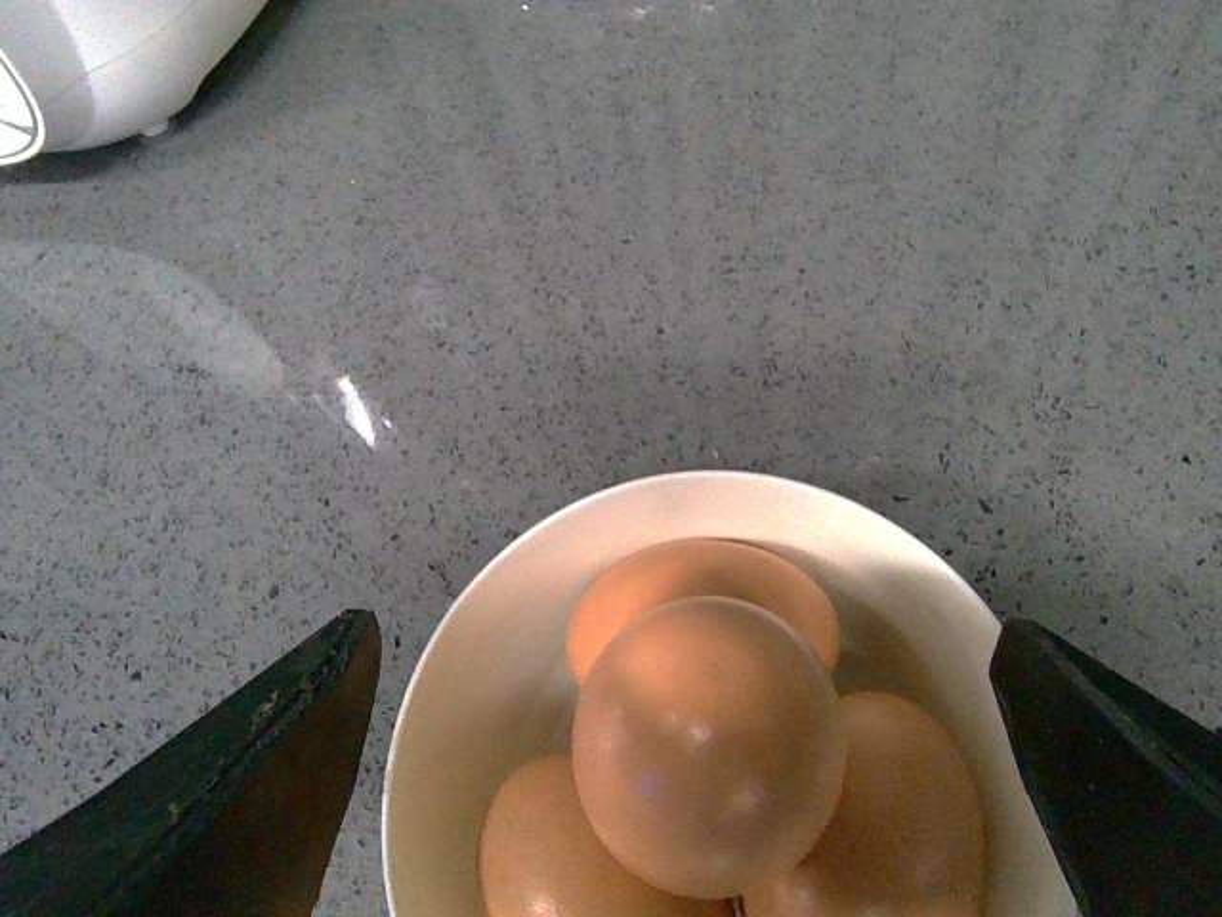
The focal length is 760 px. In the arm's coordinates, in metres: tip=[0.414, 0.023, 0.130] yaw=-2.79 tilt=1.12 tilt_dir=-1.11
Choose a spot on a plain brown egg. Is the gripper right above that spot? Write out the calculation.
Plain brown egg: at (902, 845)
Going straight down, the gripper lands at: (680, 661)
Gap right in the picture ≈ 0.031 m
Gap up in the picture ≈ -0.020 m
Picture right, in the arm's axes = (cos(yaw), sin(yaw)) = (cos(-2.79), sin(-2.79)) = (-0.939, -0.344)
Picture up, in the arm's axes = (-sin(yaw), cos(yaw)) = (0.344, -0.939)
Move = gap right × picture right + gap up × picture up = 0.031 × (-0.939, -0.344) + (-0.020) × (0.344, -0.939) = (-0.036, 0.008) m
Goal = tip + move = (0.414, 0.023) + (-0.036, 0.008) = (0.378, 0.031) m
Length of the move = √((-0.036)² + 0.008²) = 0.037 m
Lined up (within 0.02 m)? 0.037 ≥ 0.02, so no
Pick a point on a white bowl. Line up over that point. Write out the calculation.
White bowl: at (489, 698)
Going straight down, the gripper lands at: (680, 661)
Gap right in the picture ≈ -0.047 m
Gap up in the picture ≈ 0.012 m (as if seen from straight overhead; perspective puts the point's pixel below the landing spot)
Picture right, in the arm's axes = (cos(yaw), sin(yaw)) = (cos(-2.79), sin(-2.79)) = (-0.939, -0.344)
Picture up, in the arm's axes = (-sin(yaw), cos(yaw)) = (0.344, -0.939)
Move = gap right × picture right + gap up × picture up = -0.047 × (-0.939, -0.344) + 0.012 × (0.344, -0.939) = (0.048, 0.005) m
Goal = tip + move = (0.414, 0.023) + (0.048, 0.005) = (0.462, 0.028) m
Length of the move = √(0.048² + 0.005²) = 0.048 m
Lined up already (within 0.02 m)? 0.048 ≥ 0.02, so no
